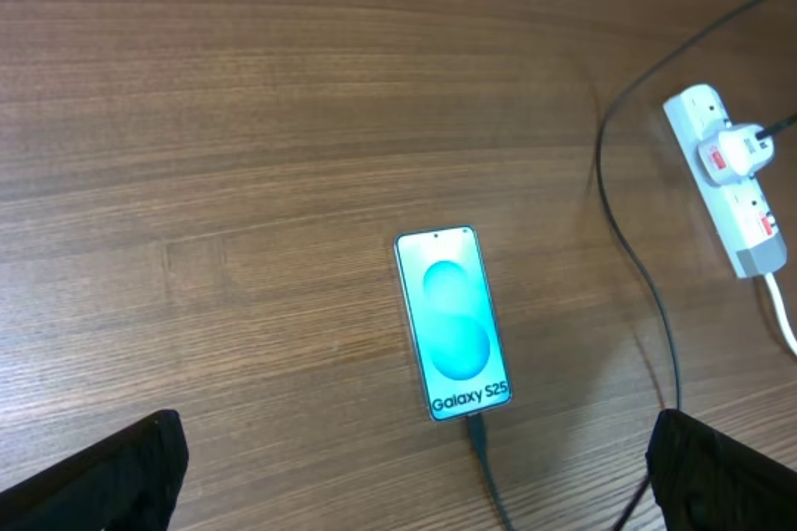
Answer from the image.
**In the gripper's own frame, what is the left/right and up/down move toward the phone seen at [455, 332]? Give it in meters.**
right by 0.027 and down by 0.140

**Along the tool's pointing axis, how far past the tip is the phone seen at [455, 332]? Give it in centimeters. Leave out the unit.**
24.4

